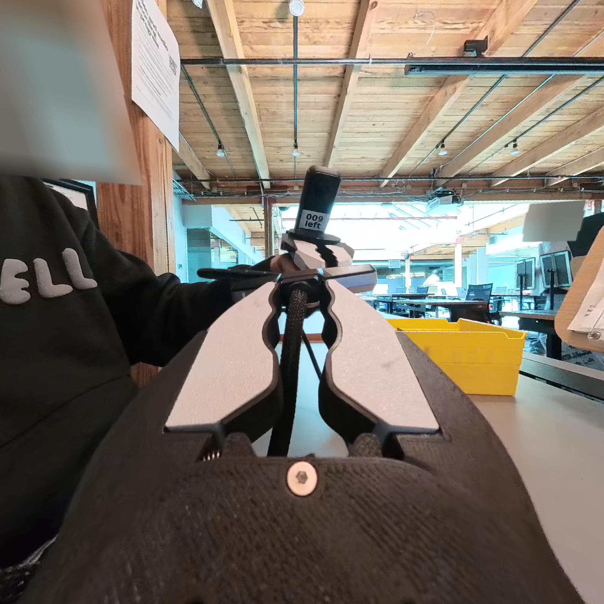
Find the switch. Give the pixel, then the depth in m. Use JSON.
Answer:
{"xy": [346, 273], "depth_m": 0.173}

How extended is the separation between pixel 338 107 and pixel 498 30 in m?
1.671

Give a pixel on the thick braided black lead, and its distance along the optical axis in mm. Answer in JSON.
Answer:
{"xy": [294, 330], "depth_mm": 113}

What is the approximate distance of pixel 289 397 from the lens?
10.2cm

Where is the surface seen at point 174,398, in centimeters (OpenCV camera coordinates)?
(-3.5, 2.6, 6.9)

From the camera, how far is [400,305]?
4262mm

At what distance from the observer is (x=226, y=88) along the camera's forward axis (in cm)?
312.9

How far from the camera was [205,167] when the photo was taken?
4944 mm

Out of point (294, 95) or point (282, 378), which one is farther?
point (294, 95)

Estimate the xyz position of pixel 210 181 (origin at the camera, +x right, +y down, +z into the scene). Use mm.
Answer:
(-1719, -2261, 4749)

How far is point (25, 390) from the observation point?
0.222 meters

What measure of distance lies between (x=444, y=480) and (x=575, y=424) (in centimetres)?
41.7

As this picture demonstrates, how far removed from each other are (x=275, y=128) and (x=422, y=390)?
4.718m

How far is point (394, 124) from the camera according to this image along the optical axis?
152.44 inches

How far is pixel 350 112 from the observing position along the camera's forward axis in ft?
11.829

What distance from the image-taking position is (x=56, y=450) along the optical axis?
23.2 centimetres

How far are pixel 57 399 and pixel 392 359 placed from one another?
0.321 meters

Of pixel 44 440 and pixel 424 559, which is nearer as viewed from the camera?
pixel 424 559

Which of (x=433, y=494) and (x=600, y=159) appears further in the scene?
(x=600, y=159)
